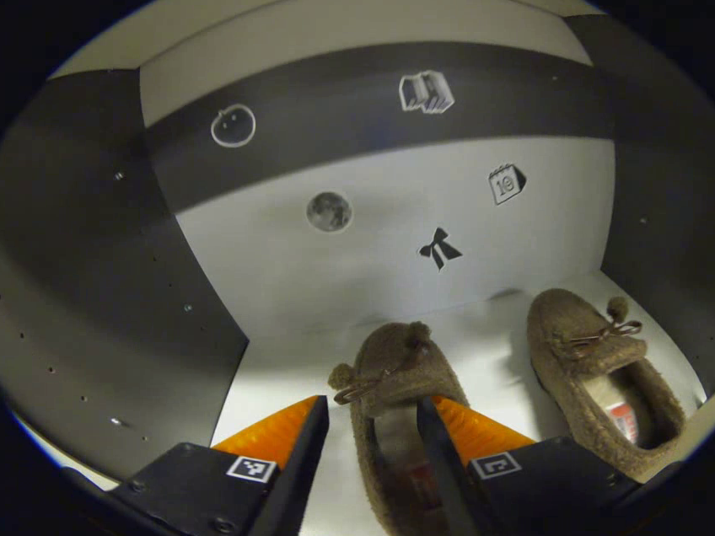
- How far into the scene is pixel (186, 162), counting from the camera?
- roughly 19 cm
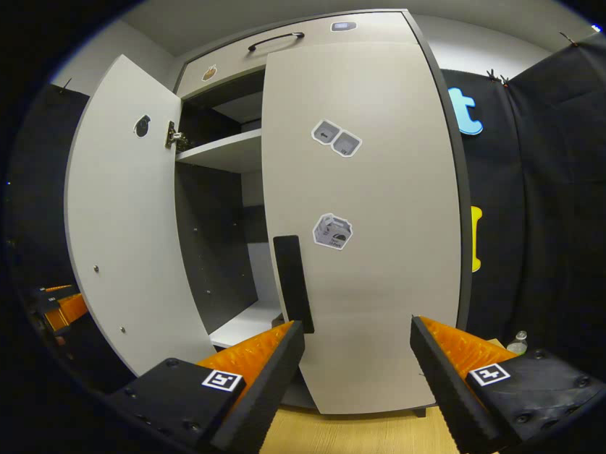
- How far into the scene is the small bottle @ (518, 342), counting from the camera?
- roughly 35 cm
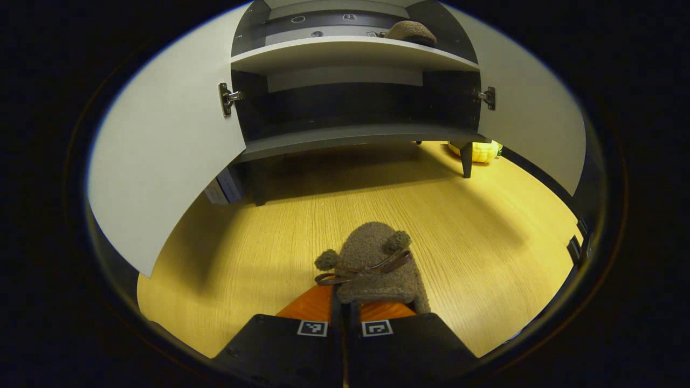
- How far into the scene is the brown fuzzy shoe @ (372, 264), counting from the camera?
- roughly 12 cm
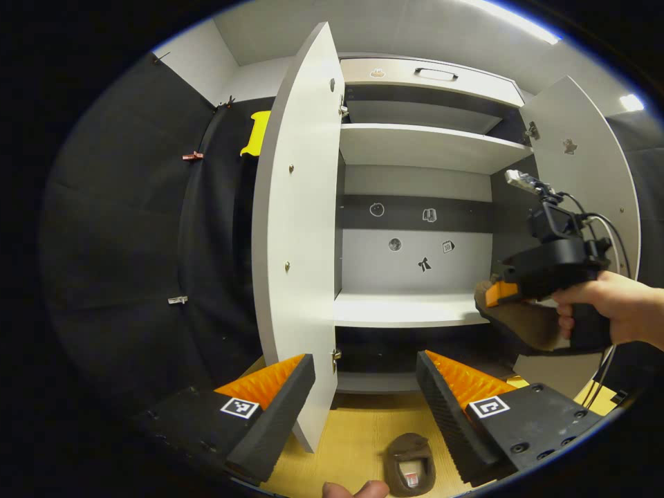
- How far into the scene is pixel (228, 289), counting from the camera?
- roughly 89 cm
